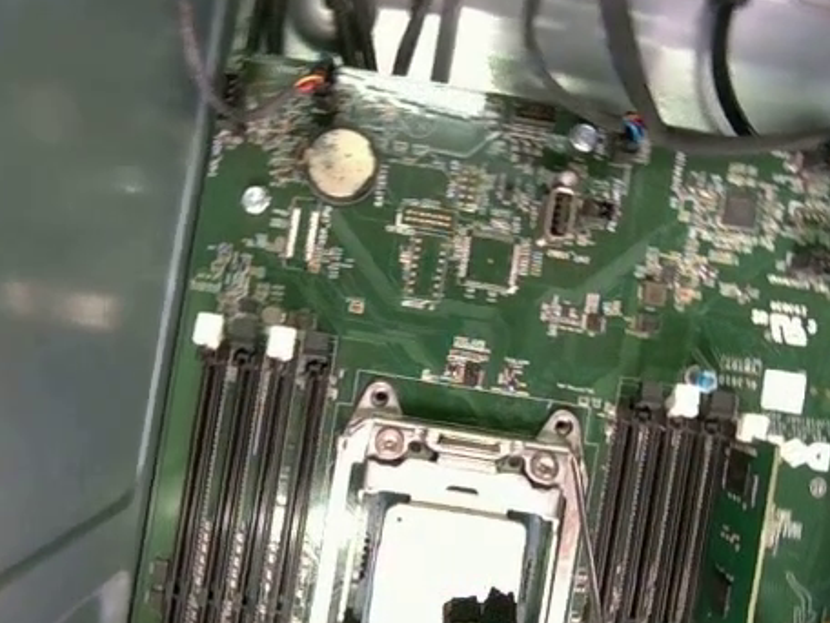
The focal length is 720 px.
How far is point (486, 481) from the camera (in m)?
0.210
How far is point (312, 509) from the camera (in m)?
0.214
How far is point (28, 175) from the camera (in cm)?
12.5
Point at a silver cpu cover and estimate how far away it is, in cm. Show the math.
Pixel: (445, 512)
Opposite edges: (328, 532), (574, 570)
Span in pixels = √((574 - 328)² + (570 - 532)²) = 249 px
Physical span ≈ 7.5 cm
Distance from the camera = focal length · physical span / span in pixels = 720 · 7.5 / 249 = 21.7 cm
